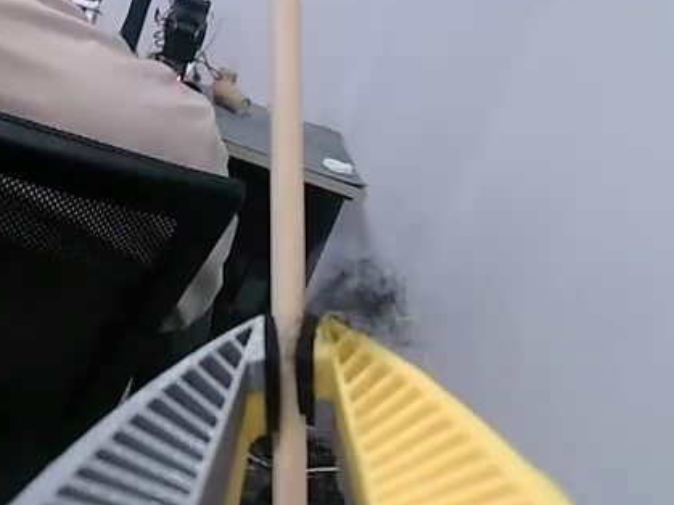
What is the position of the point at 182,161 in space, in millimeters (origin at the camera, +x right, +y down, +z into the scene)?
(-120, -71, 562)

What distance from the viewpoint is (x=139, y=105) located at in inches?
21.20

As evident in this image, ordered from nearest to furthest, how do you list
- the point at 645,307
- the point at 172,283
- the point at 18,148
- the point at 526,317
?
the point at 18,148
the point at 172,283
the point at 645,307
the point at 526,317

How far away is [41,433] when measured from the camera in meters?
0.634

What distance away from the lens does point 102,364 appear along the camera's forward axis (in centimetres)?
59.7

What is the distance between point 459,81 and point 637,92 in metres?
0.592

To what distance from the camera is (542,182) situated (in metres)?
1.494

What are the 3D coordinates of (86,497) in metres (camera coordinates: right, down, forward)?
(-0.029, 0.028, 0.087)

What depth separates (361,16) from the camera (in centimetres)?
184.6

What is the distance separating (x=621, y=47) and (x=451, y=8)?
1.773 ft

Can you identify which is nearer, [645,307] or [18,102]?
[18,102]

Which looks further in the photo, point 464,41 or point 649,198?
point 464,41

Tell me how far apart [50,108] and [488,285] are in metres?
1.217

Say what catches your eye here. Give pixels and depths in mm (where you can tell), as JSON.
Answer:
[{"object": "single wooden chopstick", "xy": [288, 132]}, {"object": "grey wall", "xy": [618, 66], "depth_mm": 1365}]

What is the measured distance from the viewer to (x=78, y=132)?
0.503 meters

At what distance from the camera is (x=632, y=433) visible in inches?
42.21

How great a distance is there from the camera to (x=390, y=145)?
189.2 centimetres

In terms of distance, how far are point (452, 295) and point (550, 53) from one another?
0.590 meters
